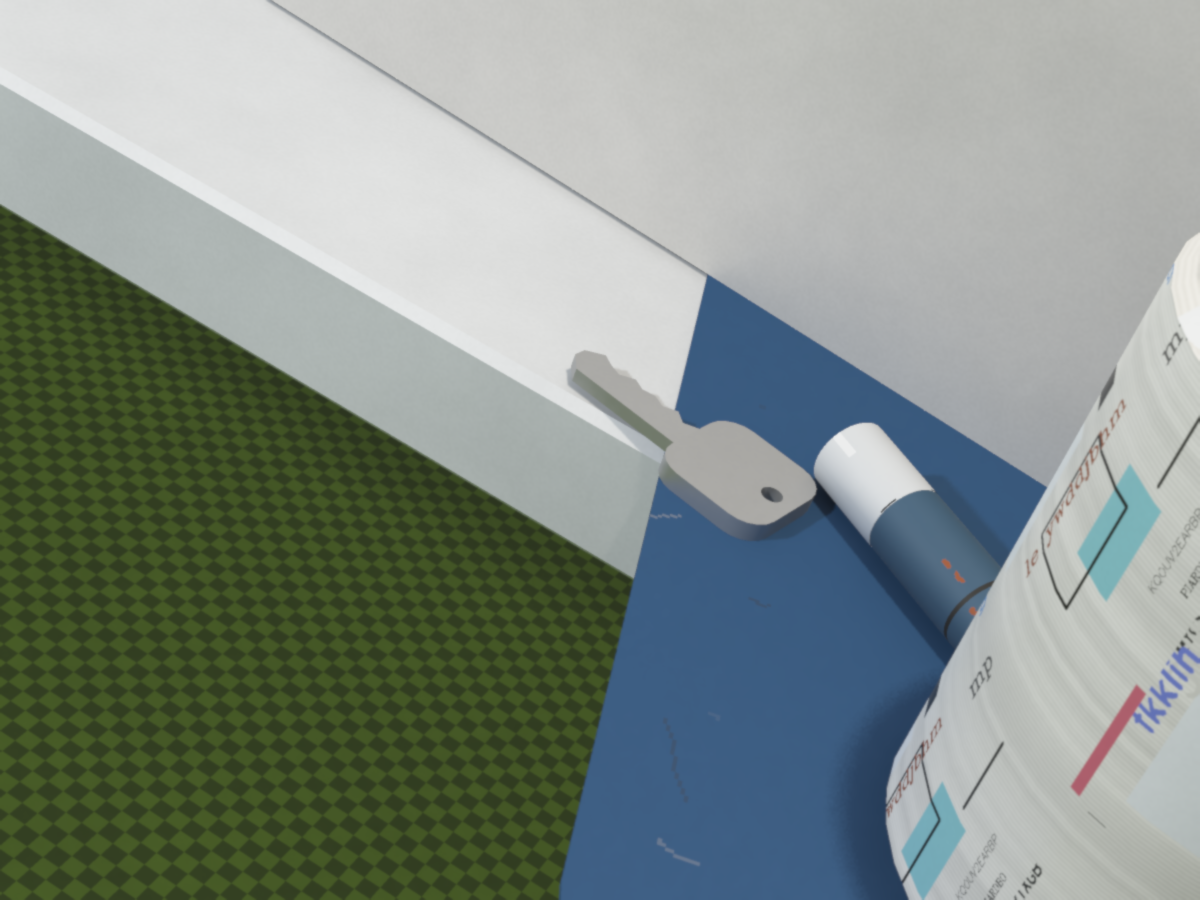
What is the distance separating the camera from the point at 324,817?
117.5 centimetres

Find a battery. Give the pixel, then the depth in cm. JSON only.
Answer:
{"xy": [908, 526], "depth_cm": 34.0}

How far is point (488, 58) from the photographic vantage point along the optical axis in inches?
16.38

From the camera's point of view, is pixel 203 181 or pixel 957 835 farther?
pixel 203 181

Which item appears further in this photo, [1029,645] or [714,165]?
[714,165]

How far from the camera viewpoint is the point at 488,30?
41.3 centimetres

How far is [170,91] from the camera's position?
0.401m

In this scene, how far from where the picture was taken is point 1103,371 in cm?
36.9

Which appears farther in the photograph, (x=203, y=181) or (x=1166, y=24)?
(x=203, y=181)

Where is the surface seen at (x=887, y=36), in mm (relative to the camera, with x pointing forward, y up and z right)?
(367, 74, 51)

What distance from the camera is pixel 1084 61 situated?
349mm

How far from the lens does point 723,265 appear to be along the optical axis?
0.404m

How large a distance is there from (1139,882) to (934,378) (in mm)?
155

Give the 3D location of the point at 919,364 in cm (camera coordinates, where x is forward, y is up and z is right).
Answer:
(38.9, 1.6, 6.0)

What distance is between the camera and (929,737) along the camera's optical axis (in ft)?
0.931

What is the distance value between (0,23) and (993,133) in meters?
0.192

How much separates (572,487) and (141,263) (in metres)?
0.096

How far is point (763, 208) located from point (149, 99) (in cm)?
12.0
